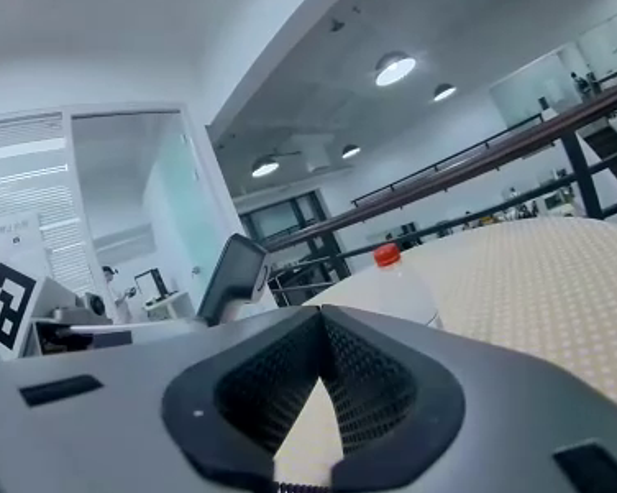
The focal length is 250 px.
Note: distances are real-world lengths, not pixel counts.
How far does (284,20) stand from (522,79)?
5.878 metres

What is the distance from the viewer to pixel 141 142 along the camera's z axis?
1.689 metres

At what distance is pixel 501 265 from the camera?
505 mm

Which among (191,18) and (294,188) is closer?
(191,18)

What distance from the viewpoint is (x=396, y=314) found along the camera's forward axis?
0.972ft

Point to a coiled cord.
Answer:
(309, 492)

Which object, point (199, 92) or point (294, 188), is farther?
point (294, 188)

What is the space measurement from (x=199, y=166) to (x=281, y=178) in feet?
11.030

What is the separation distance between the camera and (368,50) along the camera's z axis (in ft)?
9.548

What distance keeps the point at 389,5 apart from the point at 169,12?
8.858 ft

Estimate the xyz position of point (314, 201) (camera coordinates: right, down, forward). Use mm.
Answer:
(130, -1039, 5685)

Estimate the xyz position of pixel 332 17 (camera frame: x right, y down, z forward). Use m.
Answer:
(0.257, -2.596, 2.058)

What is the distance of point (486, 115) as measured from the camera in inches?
166.59

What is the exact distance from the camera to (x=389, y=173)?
5978 millimetres

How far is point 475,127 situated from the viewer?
14.657 feet

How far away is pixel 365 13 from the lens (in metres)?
2.216

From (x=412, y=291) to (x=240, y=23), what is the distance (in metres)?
2.076

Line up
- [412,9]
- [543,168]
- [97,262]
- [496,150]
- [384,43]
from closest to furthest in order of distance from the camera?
[496,150] → [97,262] → [412,9] → [384,43] → [543,168]
